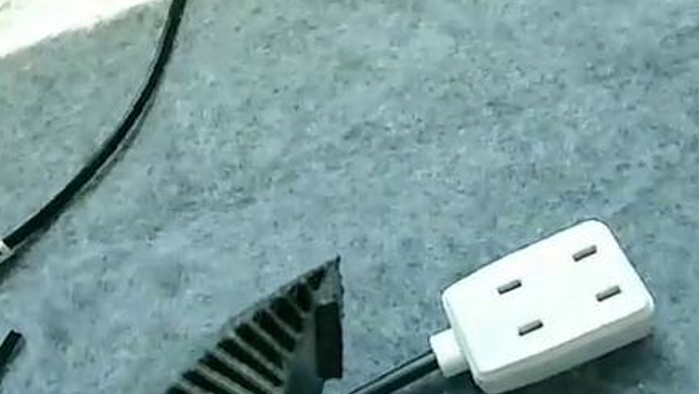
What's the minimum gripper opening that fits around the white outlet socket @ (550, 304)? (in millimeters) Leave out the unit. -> 33
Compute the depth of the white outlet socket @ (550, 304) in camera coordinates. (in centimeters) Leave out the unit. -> 18.8
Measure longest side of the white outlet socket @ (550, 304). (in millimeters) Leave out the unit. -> 50
